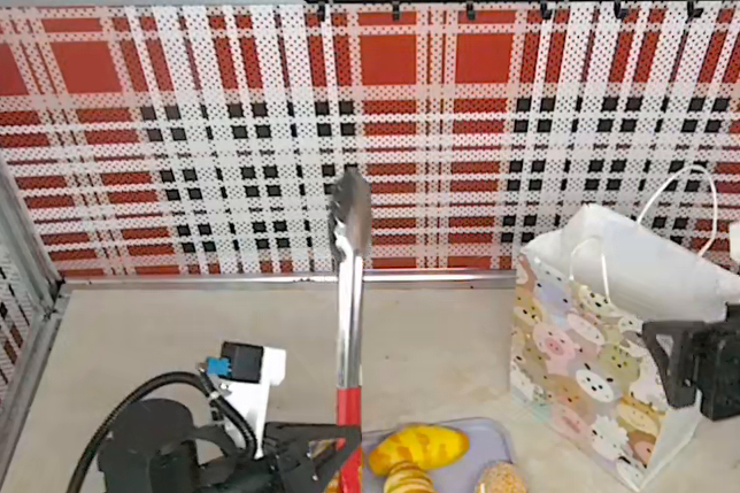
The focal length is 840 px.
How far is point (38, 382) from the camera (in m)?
1.137
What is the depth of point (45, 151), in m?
1.097
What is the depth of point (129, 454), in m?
0.577
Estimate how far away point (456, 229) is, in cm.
124.1
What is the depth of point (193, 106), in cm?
105.9
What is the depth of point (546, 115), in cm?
107.8
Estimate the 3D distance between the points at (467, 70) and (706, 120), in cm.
31.8
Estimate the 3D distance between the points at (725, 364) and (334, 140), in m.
0.675
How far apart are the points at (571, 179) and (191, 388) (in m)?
0.689
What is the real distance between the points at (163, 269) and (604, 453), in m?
0.706
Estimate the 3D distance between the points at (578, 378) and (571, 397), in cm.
3.9
